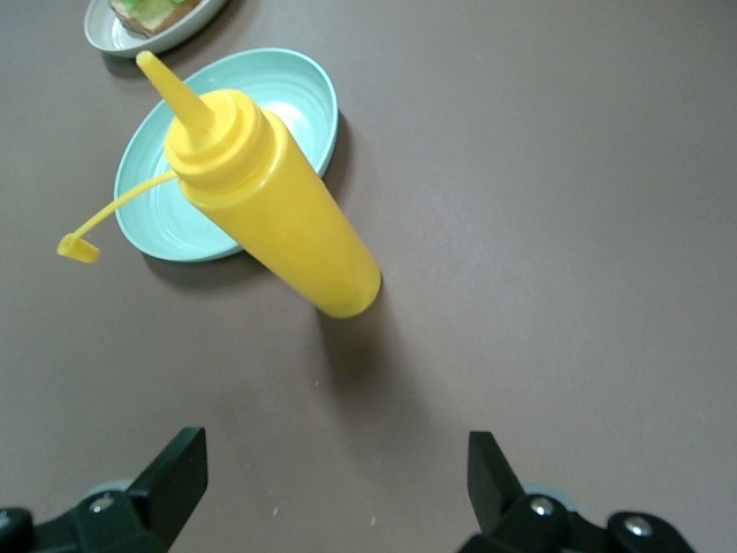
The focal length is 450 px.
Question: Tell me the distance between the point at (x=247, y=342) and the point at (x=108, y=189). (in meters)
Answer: 0.232 m

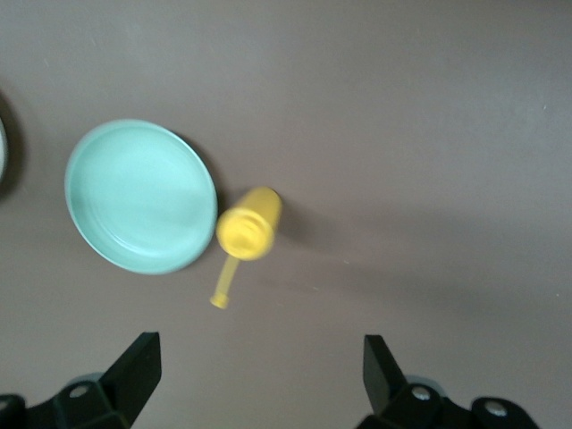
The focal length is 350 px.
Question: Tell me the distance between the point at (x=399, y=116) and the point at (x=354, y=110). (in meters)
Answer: 0.054 m

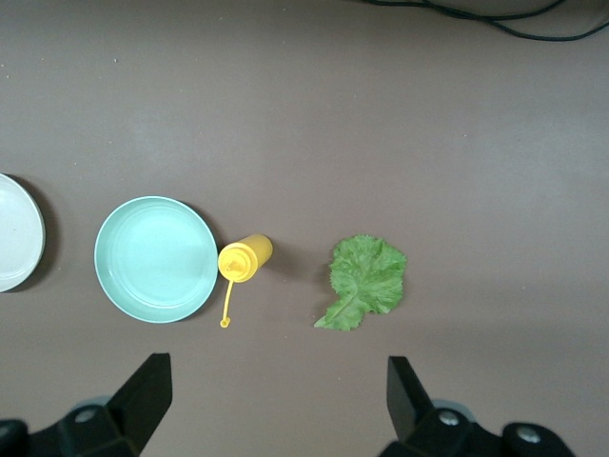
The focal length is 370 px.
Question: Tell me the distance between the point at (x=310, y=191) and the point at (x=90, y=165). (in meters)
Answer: 0.355 m

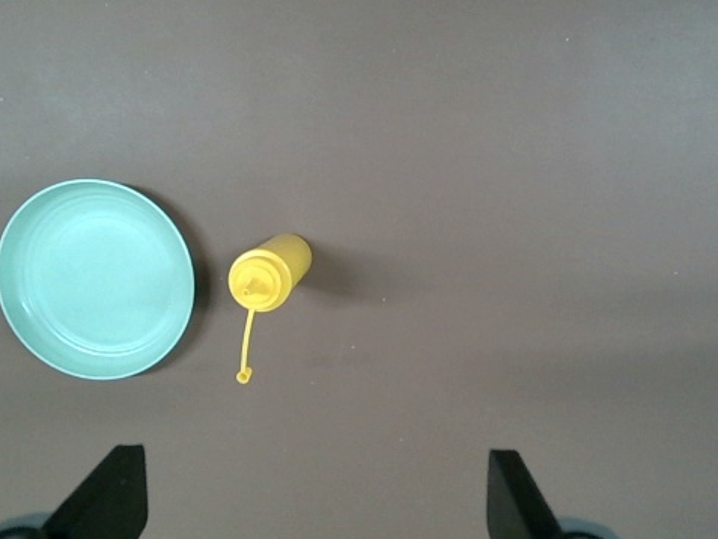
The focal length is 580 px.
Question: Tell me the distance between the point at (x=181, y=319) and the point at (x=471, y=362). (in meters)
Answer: 0.288 m

